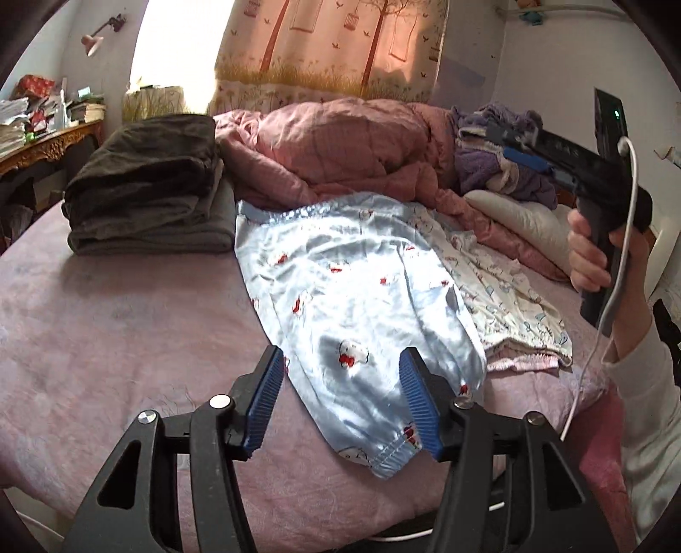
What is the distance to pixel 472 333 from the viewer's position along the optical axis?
0.784 feet

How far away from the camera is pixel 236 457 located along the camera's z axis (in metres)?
0.06

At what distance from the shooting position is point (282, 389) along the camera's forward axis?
0.20 metres

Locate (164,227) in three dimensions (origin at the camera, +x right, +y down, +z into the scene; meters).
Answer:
(-0.248, -0.080, 0.304)

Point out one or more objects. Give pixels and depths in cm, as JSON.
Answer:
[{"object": "bed", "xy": [119, 323], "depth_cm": 20.0}]

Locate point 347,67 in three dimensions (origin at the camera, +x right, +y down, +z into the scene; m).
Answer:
(0.042, -1.117, 1.010)

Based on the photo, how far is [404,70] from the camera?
3.567ft

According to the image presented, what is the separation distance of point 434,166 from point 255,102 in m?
0.95

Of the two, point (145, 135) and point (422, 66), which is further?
point (422, 66)

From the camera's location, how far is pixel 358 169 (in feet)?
1.66

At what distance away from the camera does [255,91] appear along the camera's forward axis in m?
1.00

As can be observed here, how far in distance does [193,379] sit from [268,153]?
50.1cm

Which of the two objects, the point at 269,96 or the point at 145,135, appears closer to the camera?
the point at 145,135

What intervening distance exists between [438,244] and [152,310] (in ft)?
1.58

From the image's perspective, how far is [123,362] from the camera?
0.17 meters

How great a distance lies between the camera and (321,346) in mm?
217

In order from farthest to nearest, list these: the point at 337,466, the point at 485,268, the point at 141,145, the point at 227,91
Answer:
the point at 227,91 → the point at 485,268 → the point at 141,145 → the point at 337,466

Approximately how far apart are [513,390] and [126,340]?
1.371ft
